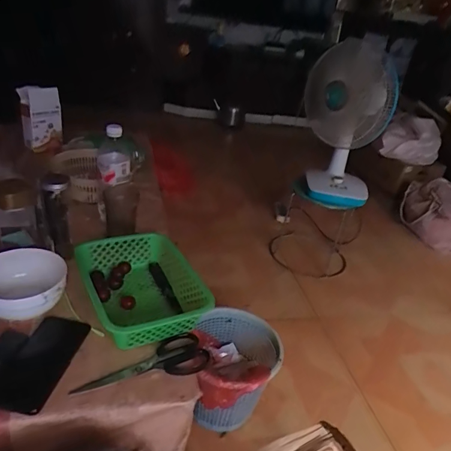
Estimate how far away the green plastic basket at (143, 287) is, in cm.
71.9
